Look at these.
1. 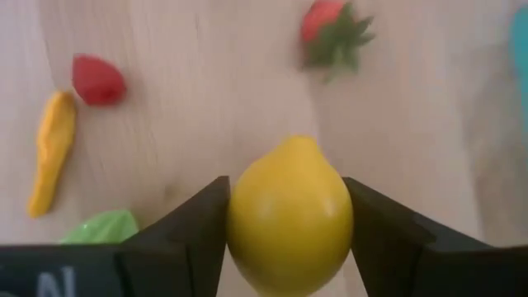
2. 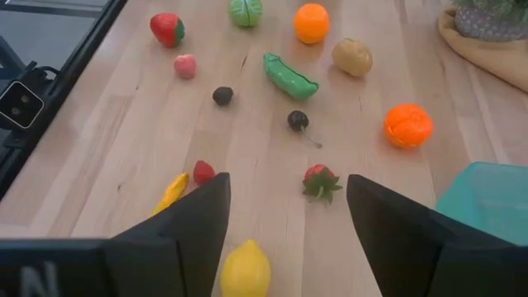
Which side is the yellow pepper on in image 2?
Left.
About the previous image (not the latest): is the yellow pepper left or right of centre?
Left.
